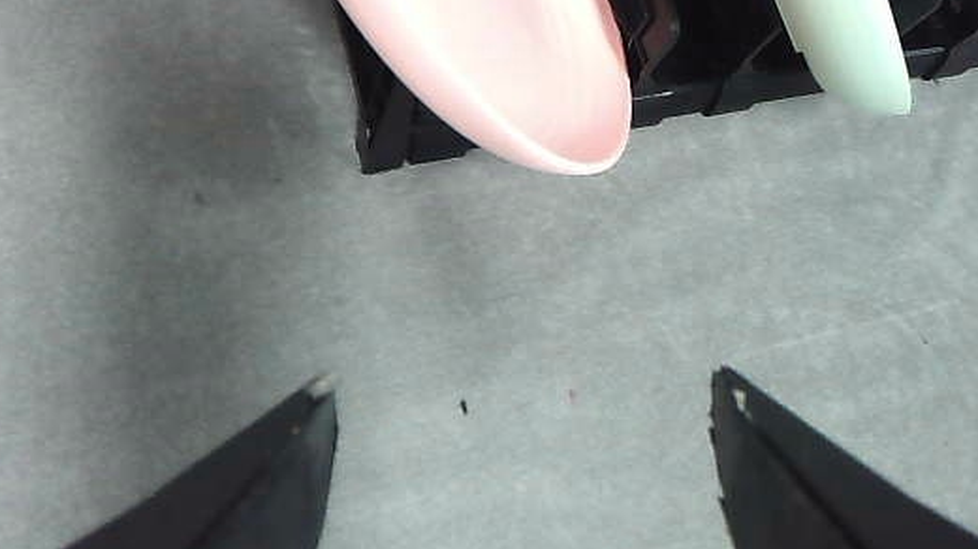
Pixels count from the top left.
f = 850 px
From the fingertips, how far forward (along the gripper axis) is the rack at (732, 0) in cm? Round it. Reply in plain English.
Projected onto the approach axis, the distance from the fingertips to the rack at (732, 0) comes to 26 cm.
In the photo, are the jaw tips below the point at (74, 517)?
No.
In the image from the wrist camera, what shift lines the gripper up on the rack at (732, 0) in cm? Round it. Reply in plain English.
Along its own axes, the gripper should go toward the rack at (732, 0) by 8 cm to the right and 2 cm up.
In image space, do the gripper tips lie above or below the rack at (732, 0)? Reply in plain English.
The gripper tips appear below the rack at (732, 0) in the photo.
